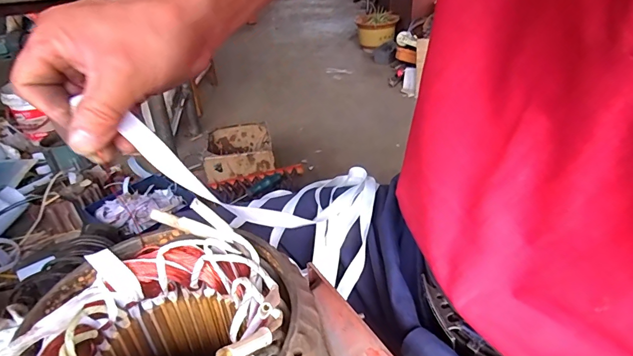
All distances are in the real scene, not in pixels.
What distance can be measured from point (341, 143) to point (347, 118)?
0.19 meters

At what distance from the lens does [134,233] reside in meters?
1.11

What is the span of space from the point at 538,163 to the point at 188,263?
0.24 m

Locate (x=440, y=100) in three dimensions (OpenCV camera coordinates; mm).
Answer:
(90, -56, 287)

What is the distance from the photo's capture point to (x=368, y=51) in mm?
2302

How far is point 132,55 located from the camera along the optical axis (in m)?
0.23

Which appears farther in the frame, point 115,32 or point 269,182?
point 269,182

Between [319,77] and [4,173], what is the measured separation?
1408mm

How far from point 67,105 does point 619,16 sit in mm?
292

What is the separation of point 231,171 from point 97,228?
34.7cm

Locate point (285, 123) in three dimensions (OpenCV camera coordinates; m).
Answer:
(-0.132, -0.229, 1.670)

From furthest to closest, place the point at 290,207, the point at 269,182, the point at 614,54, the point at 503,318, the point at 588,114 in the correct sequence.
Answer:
the point at 269,182 > the point at 290,207 > the point at 503,318 > the point at 588,114 > the point at 614,54

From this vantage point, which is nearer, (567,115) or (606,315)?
(567,115)

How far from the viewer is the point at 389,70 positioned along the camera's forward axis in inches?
82.66

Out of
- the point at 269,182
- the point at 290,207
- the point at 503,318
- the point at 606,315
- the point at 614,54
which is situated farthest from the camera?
the point at 269,182

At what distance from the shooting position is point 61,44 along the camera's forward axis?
22.8 cm

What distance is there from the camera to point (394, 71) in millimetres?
2068

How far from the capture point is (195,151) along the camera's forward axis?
5.055 feet

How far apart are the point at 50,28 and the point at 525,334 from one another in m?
0.36

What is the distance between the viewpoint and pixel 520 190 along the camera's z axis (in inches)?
10.29

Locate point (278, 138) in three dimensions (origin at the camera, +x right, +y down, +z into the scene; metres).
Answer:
(-0.148, -0.153, 1.552)

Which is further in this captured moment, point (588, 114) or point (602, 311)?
point (602, 311)

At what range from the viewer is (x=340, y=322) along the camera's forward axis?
0.957ft
